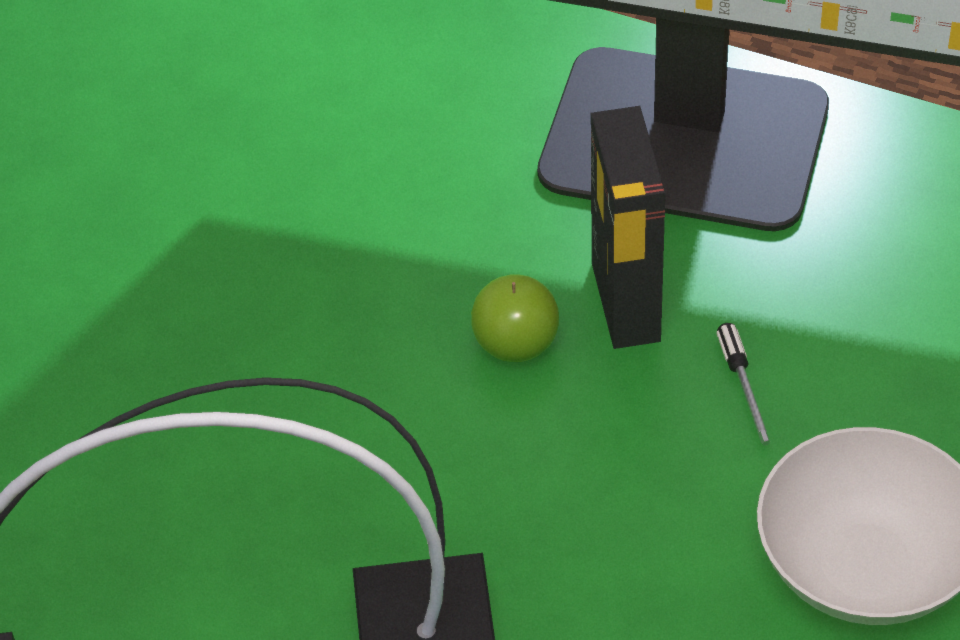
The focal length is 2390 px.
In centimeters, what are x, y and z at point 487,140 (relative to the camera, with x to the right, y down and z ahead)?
(0.6, -15.0, 199.7)

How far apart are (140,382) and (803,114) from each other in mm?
591

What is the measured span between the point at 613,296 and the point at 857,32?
28.0cm

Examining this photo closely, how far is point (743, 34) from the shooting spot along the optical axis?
296.9 cm

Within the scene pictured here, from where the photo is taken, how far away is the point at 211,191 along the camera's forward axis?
1.972 m

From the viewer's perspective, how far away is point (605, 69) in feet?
6.661

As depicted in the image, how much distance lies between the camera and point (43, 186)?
1.983 meters

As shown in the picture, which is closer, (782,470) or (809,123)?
(782,470)

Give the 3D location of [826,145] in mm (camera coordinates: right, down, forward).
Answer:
(287, -144, 1978)

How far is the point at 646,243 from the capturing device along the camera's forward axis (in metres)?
1.759

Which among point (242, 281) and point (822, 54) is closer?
point (242, 281)

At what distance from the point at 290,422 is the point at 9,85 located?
710 millimetres

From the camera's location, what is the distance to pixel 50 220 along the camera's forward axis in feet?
6.426

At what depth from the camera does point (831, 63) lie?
9.615 ft

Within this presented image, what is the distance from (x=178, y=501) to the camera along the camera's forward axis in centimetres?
177.4

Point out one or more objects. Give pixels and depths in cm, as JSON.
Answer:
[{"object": "bowl", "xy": [865, 524], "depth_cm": 173.2}, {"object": "screwdriver", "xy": [739, 366], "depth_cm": 181.9}]

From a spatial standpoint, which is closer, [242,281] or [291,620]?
[291,620]

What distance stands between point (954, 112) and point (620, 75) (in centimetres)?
28.1
